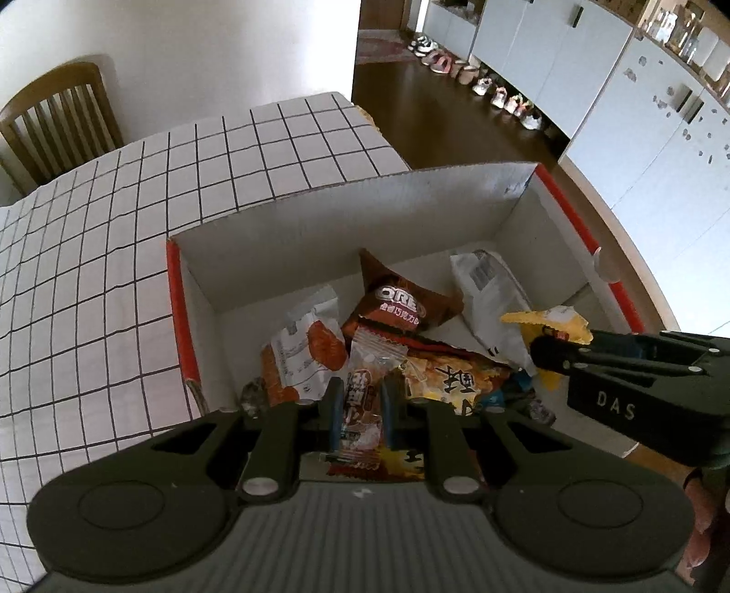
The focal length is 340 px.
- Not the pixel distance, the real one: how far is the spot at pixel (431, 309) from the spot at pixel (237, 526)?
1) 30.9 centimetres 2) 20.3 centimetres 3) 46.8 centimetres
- 2) 20.3 centimetres
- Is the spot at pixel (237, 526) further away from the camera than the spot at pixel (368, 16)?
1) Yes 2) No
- 2) No
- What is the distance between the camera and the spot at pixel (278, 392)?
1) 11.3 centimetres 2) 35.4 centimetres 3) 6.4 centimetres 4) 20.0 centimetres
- 4) 20.0 centimetres
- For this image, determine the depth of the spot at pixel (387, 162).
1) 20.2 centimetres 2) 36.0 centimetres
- 2) 36.0 centimetres
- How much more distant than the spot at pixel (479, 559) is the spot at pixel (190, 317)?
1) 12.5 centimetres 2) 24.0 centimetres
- 1) 12.5 centimetres
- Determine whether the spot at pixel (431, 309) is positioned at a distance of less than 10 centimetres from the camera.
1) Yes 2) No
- 2) No
